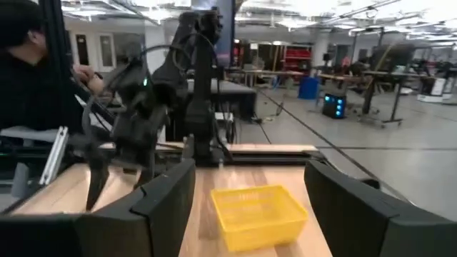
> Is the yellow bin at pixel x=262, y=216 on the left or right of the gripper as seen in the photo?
Right.
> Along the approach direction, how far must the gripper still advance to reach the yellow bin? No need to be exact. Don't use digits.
Twenty-nine centimetres.
